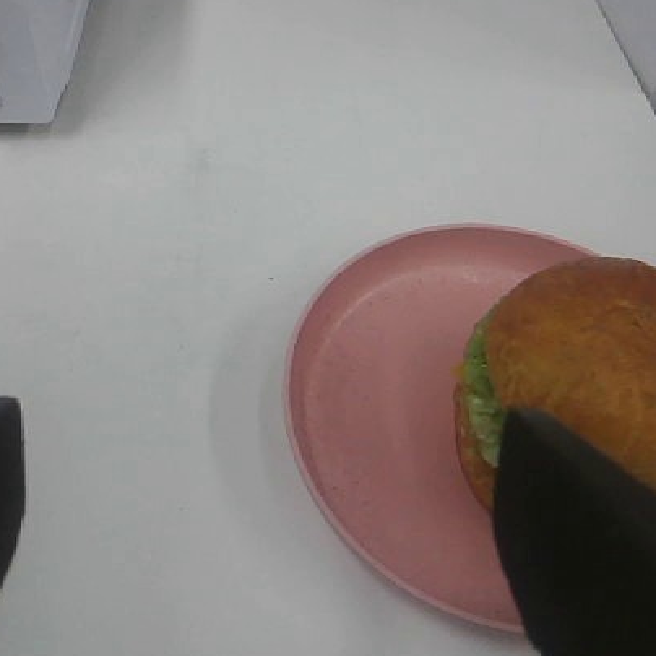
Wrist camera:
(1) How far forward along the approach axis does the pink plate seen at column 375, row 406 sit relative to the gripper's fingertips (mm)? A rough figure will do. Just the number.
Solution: 236
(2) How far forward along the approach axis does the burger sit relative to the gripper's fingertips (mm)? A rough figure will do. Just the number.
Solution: 161
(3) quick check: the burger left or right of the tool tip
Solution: right
